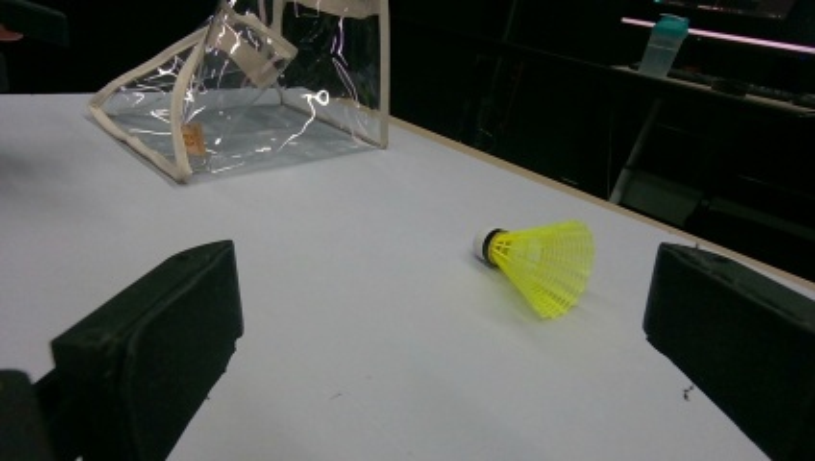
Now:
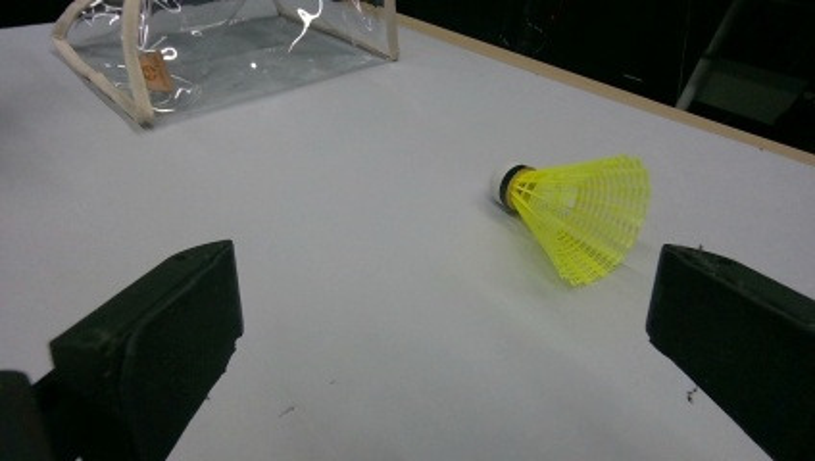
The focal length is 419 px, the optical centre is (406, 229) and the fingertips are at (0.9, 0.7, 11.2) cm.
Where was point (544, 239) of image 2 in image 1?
[520, 284]
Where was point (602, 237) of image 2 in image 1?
[561, 284]
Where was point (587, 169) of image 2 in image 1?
[548, 231]
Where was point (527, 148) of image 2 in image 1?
[497, 221]
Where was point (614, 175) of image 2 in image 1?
[568, 237]
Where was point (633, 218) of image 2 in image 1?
[583, 270]
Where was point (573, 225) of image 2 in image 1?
[540, 275]
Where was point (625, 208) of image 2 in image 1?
[577, 262]
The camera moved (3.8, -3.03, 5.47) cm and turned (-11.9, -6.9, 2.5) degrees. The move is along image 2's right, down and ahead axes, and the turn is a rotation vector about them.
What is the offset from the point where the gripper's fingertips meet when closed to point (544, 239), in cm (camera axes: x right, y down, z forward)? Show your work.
Same point in image 1: (520, 284)
Lens distortion: small
Corrected for the turn = (520, 284) rotated by (11.9, 6.9, -2.5) degrees = (576, 191)
Disparity in y = 191 − 239 = -48 px
Pixels from centre = 191 − 229 = -38 px
Depth = (focal length × move down − pixels from centre × move ahead) / disparity = (419 × (-3.03) − (-38) × 5.47) / (-48) = (-1269.57 − (-207.86)) / (-48) = -1061.71 / (-48) = 22.1 cm
Right of the camera = (x − centre x) × depth / focal length = (544 − 406) × 22.1 / 419 = 7.3 cm
Down from the camera = (y − centre y) × depth / focal length = (239 − 229) × 22.1 / 419 = 0.5 cm
Offset = (right, down, depth) − fingertips = (7.3, 0.5, 22.1) − (0.9, 0.7, 11.2) = (6.4, -0.2, 10.9) cm
If I closed now, would that point be between the fingertips? no
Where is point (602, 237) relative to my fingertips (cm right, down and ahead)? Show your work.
Same point in image 1: (561, 284)
Lens distortion: small
Corrected for the turn = (561, 284) rotated by (11.9, 6.9, -2.5) degrees = (621, 189)
Disparity in y = 189 − 237 = -48 px
Pixels from centre = 189 − 229 = -40 px
Depth = (focal length × move down − pixels from centre × move ahead) / disparity = (419 × (-3.03) − (-40) × 5.47) / (-48) = (-1269.57 − (-218.8)) / (-48) = -1050.77 / (-48) = 21.9 cm
Right of the camera = (x − centre x) × depth / focal length = (602 − 406) × 21.9 / 419 = 10.2 cm
Down from the camera = (y − centre y) × depth / focal length = (237 − 229) × 21.9 / 419 = 0.4 cm
Offset = (right, down, depth) − fingertips = (10.2, 0.4, 21.9) − (0.9, 0.7, 11.2) = (9.3, -0.3, 10.7) cm
If I closed now, would that point be between the fingertips? no
